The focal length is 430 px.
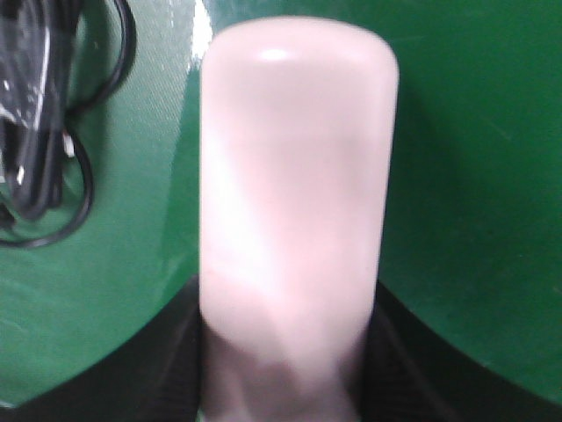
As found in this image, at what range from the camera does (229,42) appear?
8.7 centimetres

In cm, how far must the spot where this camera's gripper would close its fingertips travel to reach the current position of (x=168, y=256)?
10.8

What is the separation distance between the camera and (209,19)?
7.02 inches

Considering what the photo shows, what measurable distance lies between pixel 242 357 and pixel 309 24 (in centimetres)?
7.1

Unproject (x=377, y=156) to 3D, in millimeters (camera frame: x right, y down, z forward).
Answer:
(20, -8, 92)

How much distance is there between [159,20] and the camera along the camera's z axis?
179mm

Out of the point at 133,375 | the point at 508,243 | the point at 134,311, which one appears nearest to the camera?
the point at 133,375

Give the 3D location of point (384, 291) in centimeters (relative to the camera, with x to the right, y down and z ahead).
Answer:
(2.6, 2.4, 11.1)

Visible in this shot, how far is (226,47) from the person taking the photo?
0.087 meters

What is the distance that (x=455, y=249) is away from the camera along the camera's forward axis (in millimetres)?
203

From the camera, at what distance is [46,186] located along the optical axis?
0.180 meters

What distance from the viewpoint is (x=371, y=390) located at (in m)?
0.107

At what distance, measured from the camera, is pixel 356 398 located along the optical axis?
108 mm

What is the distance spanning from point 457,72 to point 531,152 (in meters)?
0.047

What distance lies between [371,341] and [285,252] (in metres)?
0.036

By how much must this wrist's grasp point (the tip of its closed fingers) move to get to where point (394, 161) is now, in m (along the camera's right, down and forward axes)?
(0.049, -0.045, 0.072)

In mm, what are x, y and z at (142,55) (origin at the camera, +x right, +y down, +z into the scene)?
(-58, -59, 184)

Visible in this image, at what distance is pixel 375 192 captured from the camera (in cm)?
9.5

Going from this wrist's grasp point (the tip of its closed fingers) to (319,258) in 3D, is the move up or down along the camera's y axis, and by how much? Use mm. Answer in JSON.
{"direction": "up", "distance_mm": 17}

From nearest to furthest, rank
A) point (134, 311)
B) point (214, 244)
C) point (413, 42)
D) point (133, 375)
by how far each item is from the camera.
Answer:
1. point (133, 375)
2. point (214, 244)
3. point (413, 42)
4. point (134, 311)

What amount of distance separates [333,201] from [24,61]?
139mm

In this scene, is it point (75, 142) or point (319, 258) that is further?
point (75, 142)

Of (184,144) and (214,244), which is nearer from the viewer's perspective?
(214,244)

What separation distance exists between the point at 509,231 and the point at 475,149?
4.3cm

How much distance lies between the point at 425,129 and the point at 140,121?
0.124 m

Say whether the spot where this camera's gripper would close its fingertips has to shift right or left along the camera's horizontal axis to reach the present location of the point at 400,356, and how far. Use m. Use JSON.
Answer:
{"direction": "right", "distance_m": 0.024}
